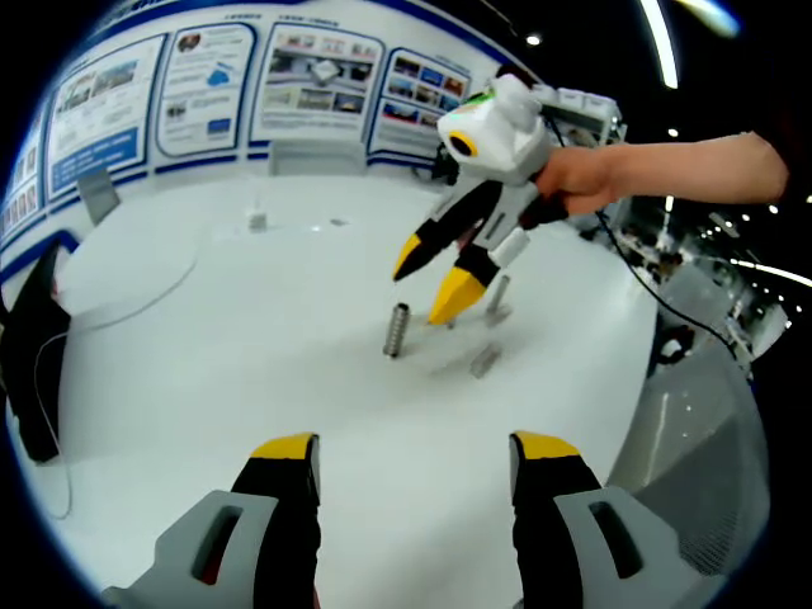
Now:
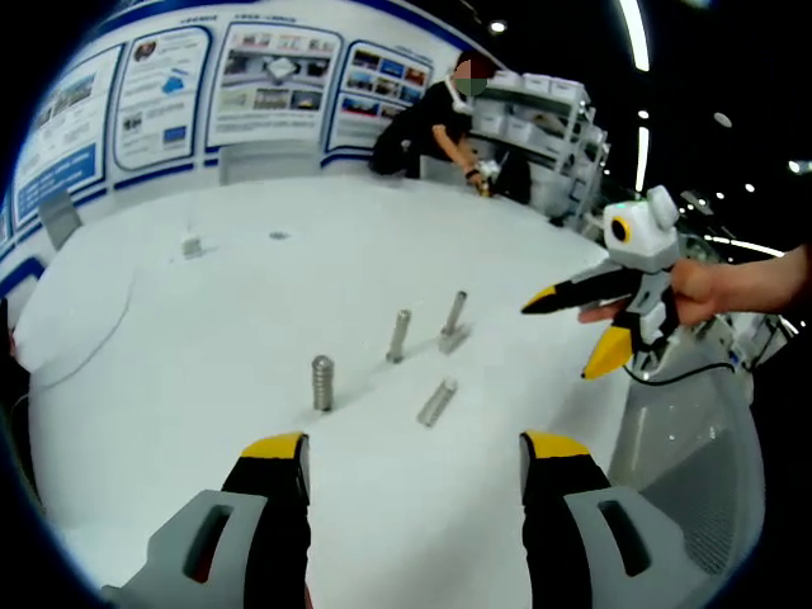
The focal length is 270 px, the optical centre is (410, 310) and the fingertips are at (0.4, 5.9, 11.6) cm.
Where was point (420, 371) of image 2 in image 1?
[470, 337]
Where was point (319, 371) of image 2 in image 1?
[398, 315]
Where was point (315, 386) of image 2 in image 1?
[391, 330]
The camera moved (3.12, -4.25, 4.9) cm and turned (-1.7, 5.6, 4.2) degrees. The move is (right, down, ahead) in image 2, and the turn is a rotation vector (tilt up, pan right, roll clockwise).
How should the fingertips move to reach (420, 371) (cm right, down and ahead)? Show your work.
Match in image 1: (470, 337)
Lens distortion: small
Corrected for the turn = (470, 337) rotated by (1.7, -5.6, -4.2) degrees = (444, 325)
Shift in y = 325 - 371 = -46 px
Pixels from centre = 325 - 310 = 15 px
Depth = (focal length * move down - pixels from centre * move ahead) / shift = (270 * (-4.25) - 15 * 4.9) / (-46) = (-1147.5 - 73.5) / (-46) = -1221 / (-46) = 26.5 cm
Right of the camera = (x - centre x) * depth / focal length = (420 - 410) * 26.5 / 270 = 1.0 cm
Down from the camera = (y - centre y) * depth / focal length = (371 - 310) * 26.5 / 270 = 6.0 cm
Offset = (right, down, depth) - fingertips = (1.0, 6.0, 26.5) - (0.4, 5.9, 11.6) = (0.6, 0.1, 14.9) cm
Between the fingers? no
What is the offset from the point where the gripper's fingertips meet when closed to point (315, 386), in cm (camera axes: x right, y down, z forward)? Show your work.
Match in image 1: (391, 330)
Lens distortion: too large to triangulate
Depth by eye: about 18.2 cm
Right of the camera: about -6.9 cm
Down from the camera: about 5.5 cm
Offset = (right, down, depth) - fingertips = (-6.9, 5.5, 18.2) - (0.4, 5.9, 11.6) = (-7.3, -0.4, 6.6) cm
Between the fingers? no
